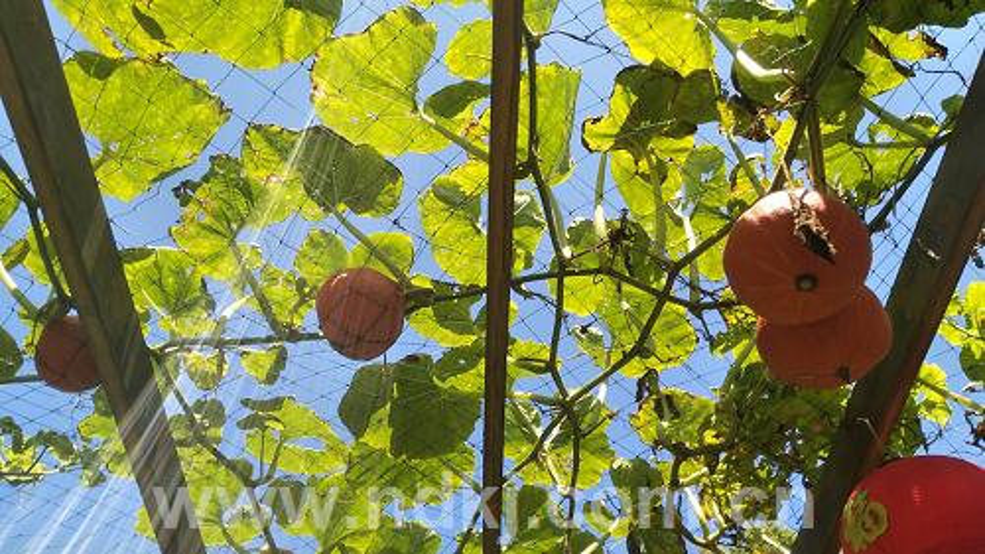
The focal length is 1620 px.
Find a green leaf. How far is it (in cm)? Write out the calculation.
Location: (140, 119)
Opposite edges: (65, 71), (197, 154)
Size in pixels = sqrt((197 - 65)**2 + (154 - 71)**2) = 156 px
Real size ~ 29.4 cm
Depth = focal length * real size / size in pixels = 1620 * 29.4 / 156 = 305.3 cm
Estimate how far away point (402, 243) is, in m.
3.417
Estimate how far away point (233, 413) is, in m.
3.504
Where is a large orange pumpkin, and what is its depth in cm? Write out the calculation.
Location: (796, 257)
Opposite edges: (725, 271), (869, 241)
Size in pixels = sqrt((869 - 725)**2 + (271 - 241)**2) = 147 px
Real size ~ 22.0 cm
Depth = focal length * real size / size in pixels = 1620 * 22.0 / 147 = 242.4 cm
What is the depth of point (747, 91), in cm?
276.7
